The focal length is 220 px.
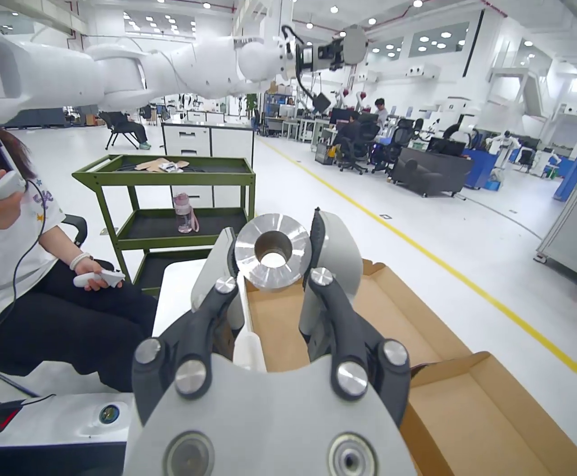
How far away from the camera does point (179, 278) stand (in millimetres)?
630

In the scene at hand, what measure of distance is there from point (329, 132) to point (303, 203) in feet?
7.707

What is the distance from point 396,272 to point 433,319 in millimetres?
1194

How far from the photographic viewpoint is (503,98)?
14.169 ft

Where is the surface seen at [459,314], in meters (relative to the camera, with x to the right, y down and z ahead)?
(1.125, 0.552, 1.277)

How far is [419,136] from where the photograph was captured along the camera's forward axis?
361.5 centimetres

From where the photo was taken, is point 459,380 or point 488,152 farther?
point 488,152

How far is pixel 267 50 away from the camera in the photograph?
44.9 centimetres

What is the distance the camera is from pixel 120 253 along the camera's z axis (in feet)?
3.268

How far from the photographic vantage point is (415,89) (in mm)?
5257

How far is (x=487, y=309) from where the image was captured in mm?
1323

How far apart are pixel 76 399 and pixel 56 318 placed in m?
0.244

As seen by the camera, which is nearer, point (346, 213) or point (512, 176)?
point (346, 213)

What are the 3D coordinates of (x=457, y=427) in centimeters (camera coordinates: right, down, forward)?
(28.1, 31.8, 30.0)

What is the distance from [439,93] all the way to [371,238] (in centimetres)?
534.2

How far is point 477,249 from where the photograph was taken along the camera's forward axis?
6.478 ft

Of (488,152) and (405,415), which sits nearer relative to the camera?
(405,415)

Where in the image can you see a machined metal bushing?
[270, 276]
